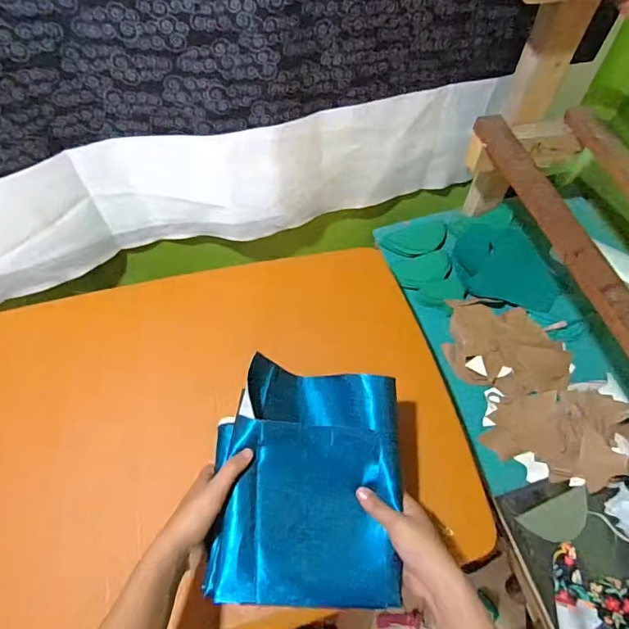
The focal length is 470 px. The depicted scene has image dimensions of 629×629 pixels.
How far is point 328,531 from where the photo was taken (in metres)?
0.485

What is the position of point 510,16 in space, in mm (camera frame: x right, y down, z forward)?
(273, -415, 660)

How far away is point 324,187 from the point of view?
848mm

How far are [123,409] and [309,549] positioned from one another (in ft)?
1.461

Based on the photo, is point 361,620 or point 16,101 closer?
point 16,101

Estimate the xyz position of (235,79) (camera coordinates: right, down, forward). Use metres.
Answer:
(-0.103, -0.305, 0.616)

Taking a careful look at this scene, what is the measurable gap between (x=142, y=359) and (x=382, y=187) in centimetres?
53.2

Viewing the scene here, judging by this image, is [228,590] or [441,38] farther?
[441,38]

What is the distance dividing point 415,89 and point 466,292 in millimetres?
341

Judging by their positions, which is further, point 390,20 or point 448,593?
point 390,20

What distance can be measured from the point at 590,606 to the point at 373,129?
28.87 inches

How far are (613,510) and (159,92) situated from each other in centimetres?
82.9

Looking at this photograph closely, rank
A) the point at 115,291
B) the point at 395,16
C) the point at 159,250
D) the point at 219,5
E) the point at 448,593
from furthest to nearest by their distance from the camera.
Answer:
the point at 159,250 > the point at 115,291 > the point at 395,16 > the point at 219,5 > the point at 448,593

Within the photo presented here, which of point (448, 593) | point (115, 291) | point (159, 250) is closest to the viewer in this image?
point (448, 593)

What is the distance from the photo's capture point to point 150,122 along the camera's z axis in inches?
25.75

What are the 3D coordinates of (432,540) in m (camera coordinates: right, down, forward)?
(0.113, 0.217, 0.454)

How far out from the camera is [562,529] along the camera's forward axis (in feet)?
2.124

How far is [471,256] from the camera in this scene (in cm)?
85.1

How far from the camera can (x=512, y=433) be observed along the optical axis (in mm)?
740

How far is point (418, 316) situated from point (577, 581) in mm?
430

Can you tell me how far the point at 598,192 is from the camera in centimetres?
95.4

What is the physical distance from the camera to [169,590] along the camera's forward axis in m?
0.417

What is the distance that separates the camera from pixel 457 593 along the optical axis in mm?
423
